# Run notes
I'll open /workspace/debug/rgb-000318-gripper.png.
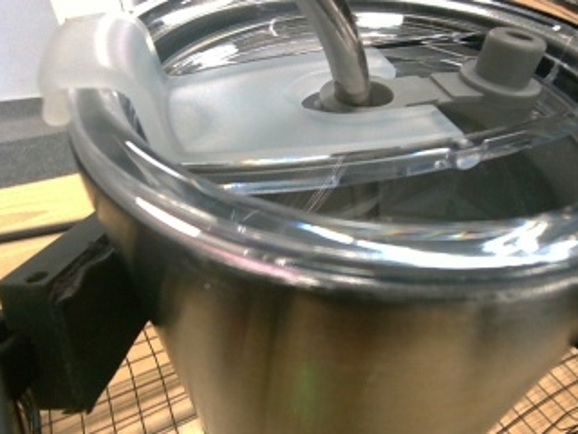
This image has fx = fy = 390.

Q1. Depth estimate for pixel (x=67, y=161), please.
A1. About 52.7 in.

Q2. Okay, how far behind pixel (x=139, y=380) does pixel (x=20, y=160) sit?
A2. About 43.9 in.

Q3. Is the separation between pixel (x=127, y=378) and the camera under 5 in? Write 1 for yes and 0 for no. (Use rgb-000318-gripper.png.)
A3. 0

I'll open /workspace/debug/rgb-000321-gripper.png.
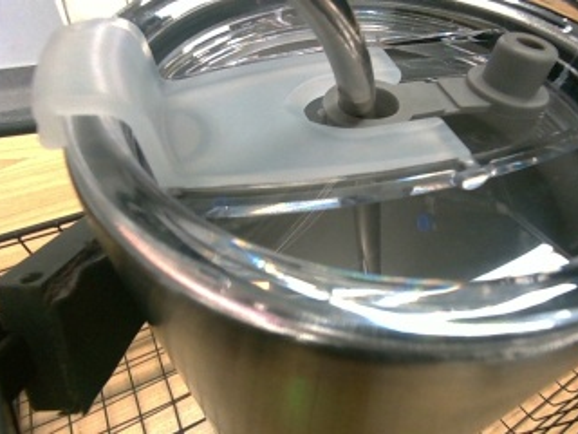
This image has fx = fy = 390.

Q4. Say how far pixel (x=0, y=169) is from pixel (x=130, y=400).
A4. About 7.7 in.

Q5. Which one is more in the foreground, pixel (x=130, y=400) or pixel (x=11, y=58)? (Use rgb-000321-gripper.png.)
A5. Pixel (x=130, y=400).

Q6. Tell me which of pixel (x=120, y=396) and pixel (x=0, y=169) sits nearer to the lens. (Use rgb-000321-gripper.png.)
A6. Pixel (x=120, y=396).

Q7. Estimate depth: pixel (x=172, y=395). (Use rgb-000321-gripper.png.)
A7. About 7.1 in.

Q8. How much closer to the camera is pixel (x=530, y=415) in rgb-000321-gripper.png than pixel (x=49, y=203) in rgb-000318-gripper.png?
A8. 5.7 in.

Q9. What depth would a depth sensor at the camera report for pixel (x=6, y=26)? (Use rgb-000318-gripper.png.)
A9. About 51.4 in.

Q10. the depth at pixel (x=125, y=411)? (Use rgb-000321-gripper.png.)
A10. About 6.9 in.

